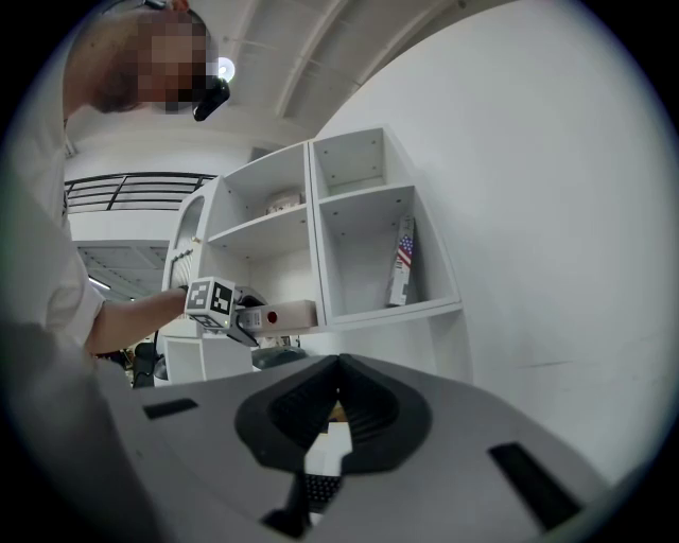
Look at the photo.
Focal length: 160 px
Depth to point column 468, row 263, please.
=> 334 mm
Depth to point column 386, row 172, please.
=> 569 mm
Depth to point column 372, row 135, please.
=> 476 mm
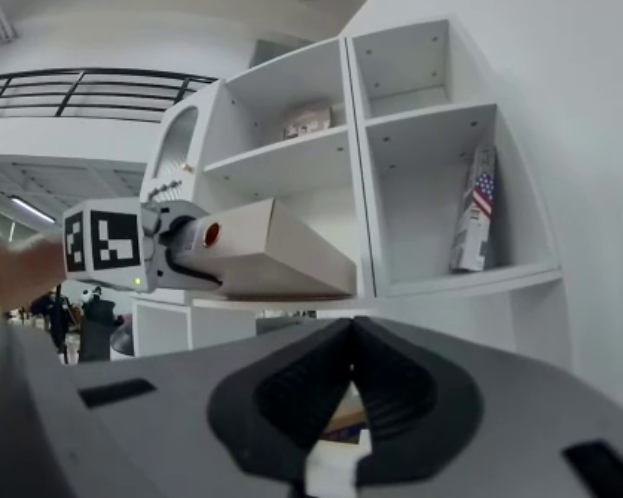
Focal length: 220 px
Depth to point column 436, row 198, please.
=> 504 mm
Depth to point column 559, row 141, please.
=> 205 mm
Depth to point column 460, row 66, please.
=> 344 mm
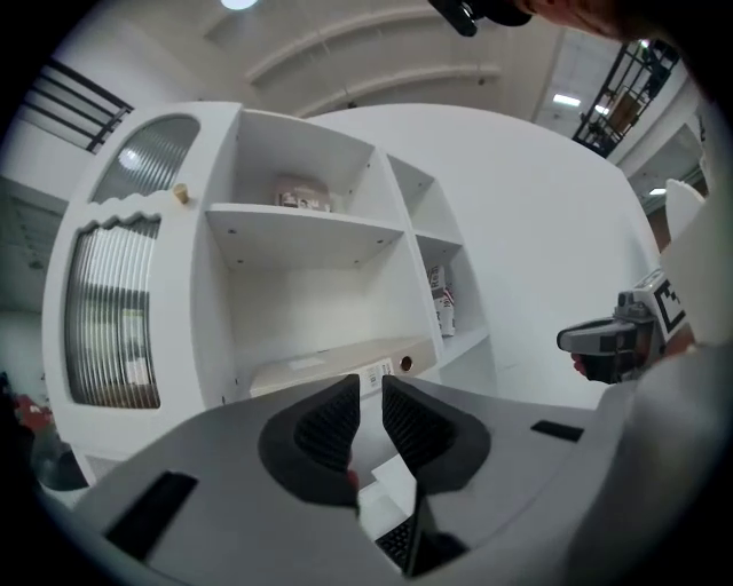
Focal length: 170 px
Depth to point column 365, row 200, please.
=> 511 mm
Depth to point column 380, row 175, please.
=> 444 mm
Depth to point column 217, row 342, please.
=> 215 mm
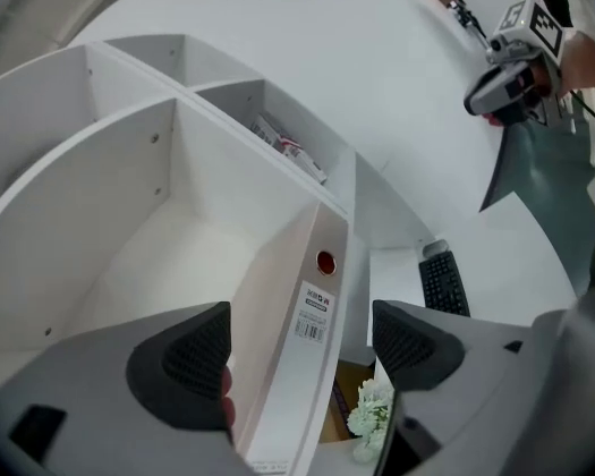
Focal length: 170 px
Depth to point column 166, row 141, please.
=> 202 mm
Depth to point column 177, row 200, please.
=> 316 mm
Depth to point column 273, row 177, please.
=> 228 mm
